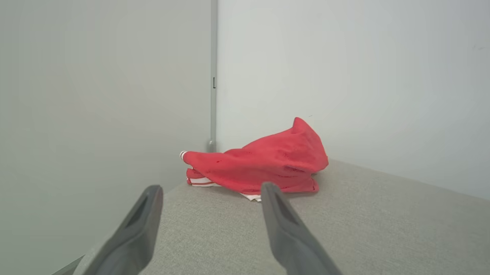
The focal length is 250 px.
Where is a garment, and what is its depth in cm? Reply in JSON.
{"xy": [282, 158], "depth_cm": 35.3}
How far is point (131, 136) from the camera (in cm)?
61.9
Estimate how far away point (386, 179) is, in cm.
44.5
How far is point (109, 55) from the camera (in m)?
0.514
